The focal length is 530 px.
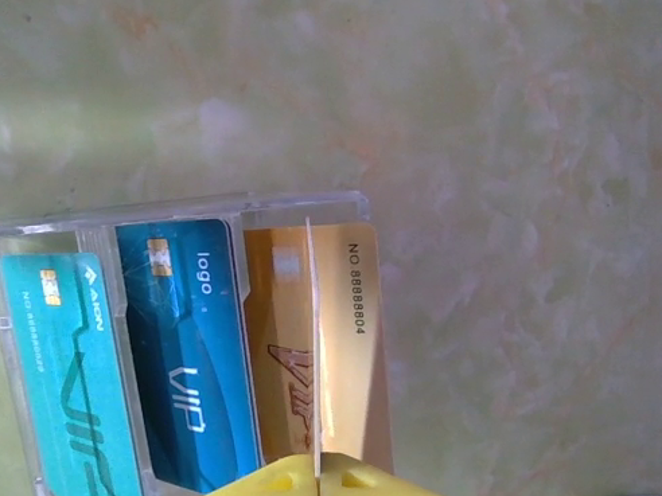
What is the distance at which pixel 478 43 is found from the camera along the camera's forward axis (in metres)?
0.209

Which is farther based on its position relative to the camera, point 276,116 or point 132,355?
point 276,116

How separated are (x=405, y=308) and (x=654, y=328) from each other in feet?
0.405

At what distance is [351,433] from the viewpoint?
14.6 centimetres

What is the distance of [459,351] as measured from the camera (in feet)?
0.727

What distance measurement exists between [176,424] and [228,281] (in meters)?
0.053

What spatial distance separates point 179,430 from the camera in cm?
15.8

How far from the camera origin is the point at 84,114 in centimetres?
17.7

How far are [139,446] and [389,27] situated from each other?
0.553ft

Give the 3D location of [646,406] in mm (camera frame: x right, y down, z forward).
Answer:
(149, 75, 248)

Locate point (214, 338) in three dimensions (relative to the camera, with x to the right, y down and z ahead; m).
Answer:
(-0.033, 0.025, 0.144)

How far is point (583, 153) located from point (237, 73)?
0.146 meters

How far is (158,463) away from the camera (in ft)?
0.541

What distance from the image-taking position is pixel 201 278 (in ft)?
0.467

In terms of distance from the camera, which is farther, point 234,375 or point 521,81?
point 521,81

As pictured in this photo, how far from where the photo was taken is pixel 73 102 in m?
0.176

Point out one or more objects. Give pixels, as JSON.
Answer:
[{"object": "thin card", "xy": [315, 342]}, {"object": "clear tray", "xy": [178, 211]}]

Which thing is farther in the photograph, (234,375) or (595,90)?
(595,90)
